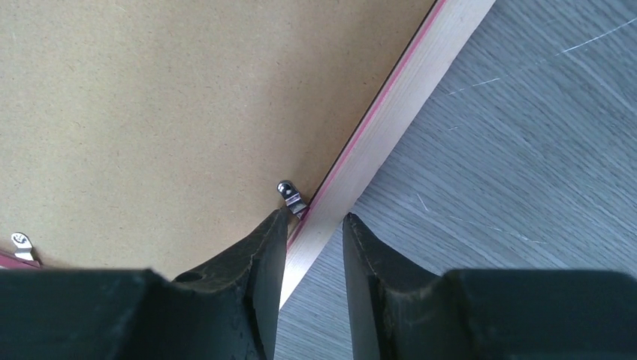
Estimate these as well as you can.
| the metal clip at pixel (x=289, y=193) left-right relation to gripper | left |
